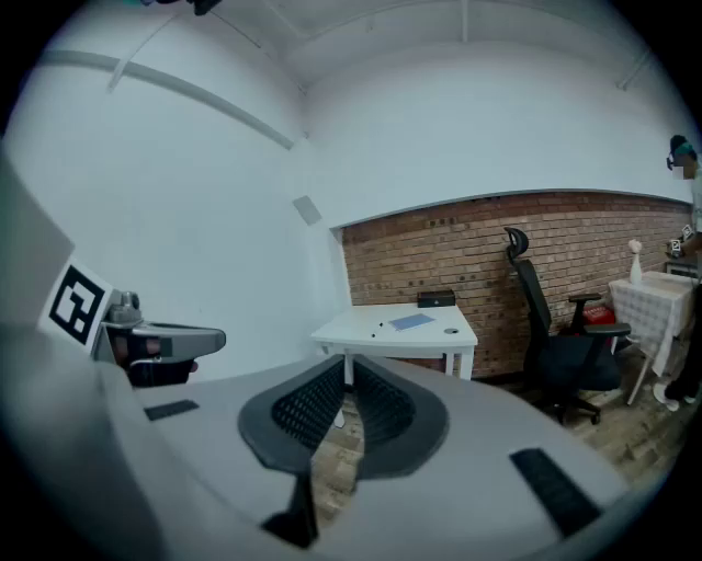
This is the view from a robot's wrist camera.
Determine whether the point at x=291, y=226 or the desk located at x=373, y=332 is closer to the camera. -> desk located at x=373, y=332
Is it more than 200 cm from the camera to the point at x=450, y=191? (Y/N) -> N.
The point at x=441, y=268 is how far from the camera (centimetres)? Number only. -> 108
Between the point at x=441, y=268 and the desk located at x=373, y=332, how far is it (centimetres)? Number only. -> 69
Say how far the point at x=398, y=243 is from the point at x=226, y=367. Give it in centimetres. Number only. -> 128
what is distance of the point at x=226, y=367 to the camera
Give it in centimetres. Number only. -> 58
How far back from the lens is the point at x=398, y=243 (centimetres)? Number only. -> 119
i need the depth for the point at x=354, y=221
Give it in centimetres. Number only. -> 118
